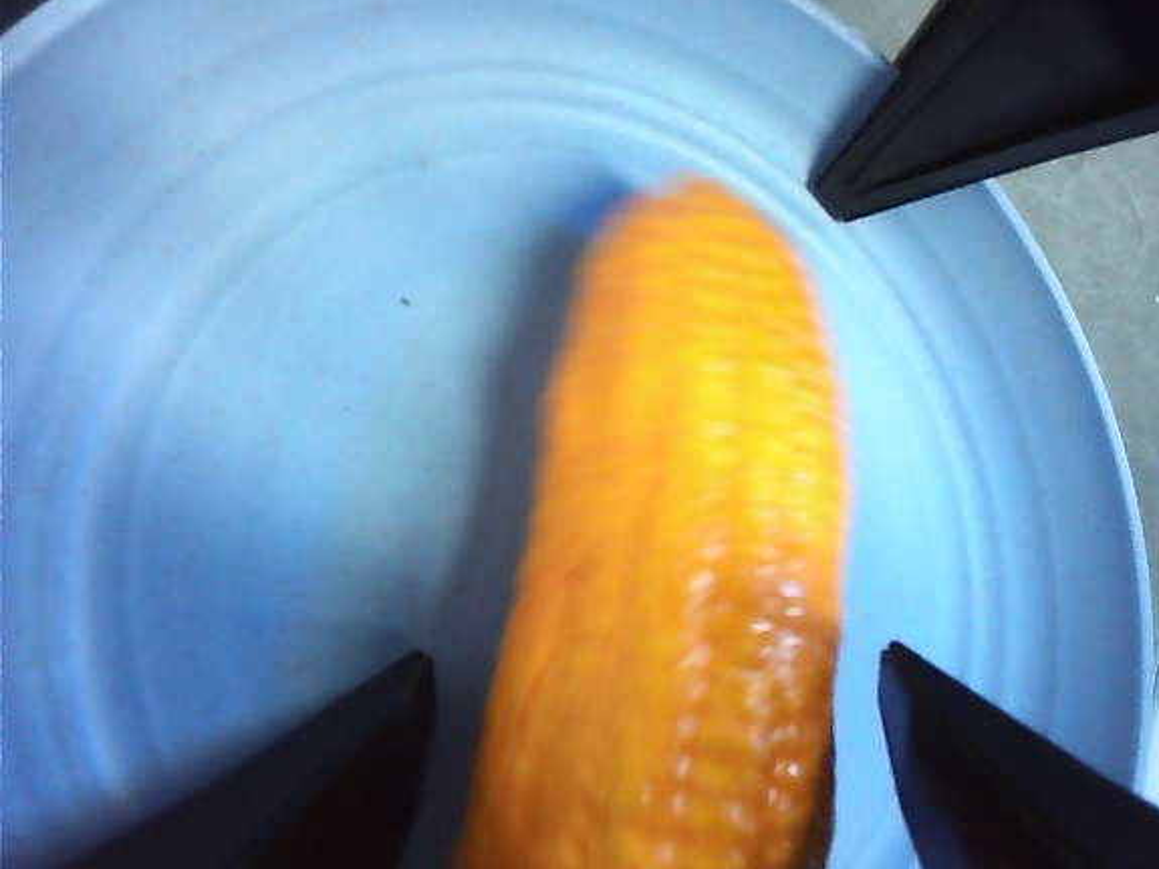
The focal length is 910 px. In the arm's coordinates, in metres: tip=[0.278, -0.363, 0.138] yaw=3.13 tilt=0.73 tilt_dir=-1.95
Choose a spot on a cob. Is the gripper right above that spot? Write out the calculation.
Cob: pixel (686, 632)
Spot straight below the gripper: (667, 673)
Error right in the image ~ -0.003 m
Error up in the image ~ 0.003 m
Image right, in the arm's axes = (cos(yaw), sin(yaw)) = (cos(3.13), sin(3.13)) = (-1.000, 0.012)
Image up, in the arm's axes = (-sin(yaw), cos(yaw)) = (-0.012, -1.000)
Move = error right * image right + error up * image up = -0.003 * (-1.000, 0.012) + 0.003 * (-0.012, -1.000) = (0.003, -0.003) m
Goal = tip + move = (0.278, -0.363) + (0.003, -0.003) = (0.281, -0.366) m
Distance to move = sqrt(0.003**2 + (-0.003)**2) = 0.004 m
Lined up (within 0.02 m)? 0.004 < 0.02, so yes
